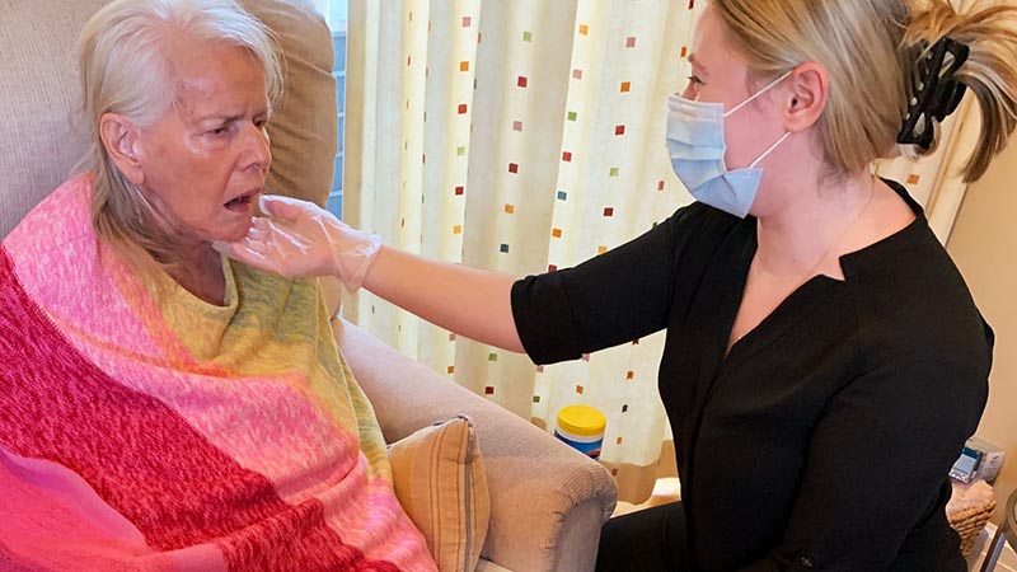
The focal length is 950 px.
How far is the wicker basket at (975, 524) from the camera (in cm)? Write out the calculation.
Edge pixels: (948, 519), (996, 504)
Actual size ≈ 10.6 cm
Size in the image = √((996 − 948)² + (519 − 504)²) = 50 px
Depth = focal length × actual size / size in the image = 950 × 10.6 / 50 = 201.4 cm
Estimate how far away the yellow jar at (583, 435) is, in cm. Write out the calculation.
Edge pixels: (590, 405), (580, 452)
Actual size ≈ 8.6 cm
Size in the image = √((590 − 580)² + (452 − 405)²) = 48 px
Depth = focal length × actual size / size in the image = 950 × 8.6 / 48 = 170.2 cm
